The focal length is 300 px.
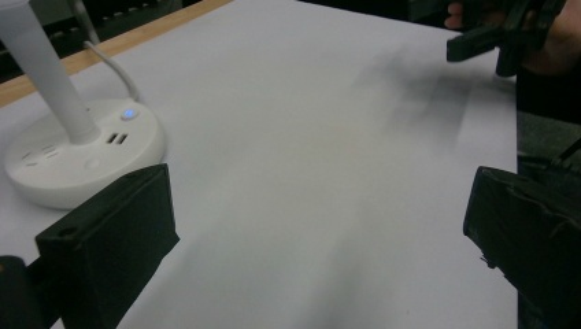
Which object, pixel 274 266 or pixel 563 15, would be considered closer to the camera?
pixel 274 266

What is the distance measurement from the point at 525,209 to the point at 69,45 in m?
2.354

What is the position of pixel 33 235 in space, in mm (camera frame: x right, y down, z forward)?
(-189, 52, 217)

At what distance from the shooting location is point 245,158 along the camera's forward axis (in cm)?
27.9

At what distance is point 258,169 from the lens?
0.882ft

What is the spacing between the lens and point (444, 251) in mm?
216

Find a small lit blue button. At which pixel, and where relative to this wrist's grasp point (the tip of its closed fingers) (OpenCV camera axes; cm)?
(128,114), offset (-15.7, -5.3, 15.5)

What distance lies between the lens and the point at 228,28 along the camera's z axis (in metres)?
0.492

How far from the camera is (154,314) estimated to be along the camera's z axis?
18.1 cm

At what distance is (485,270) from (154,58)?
1.460 feet

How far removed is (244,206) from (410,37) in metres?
0.412

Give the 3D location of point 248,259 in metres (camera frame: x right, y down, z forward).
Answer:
(-0.029, 0.066, 0.208)

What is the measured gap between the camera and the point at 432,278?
7.93 inches

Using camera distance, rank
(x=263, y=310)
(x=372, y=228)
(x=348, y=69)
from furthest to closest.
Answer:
1. (x=348, y=69)
2. (x=372, y=228)
3. (x=263, y=310)

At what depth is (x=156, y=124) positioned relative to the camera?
0.266m

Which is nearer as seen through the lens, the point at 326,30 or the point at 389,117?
the point at 389,117

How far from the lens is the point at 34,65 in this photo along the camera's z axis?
193 mm

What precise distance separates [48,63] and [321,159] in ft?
0.714
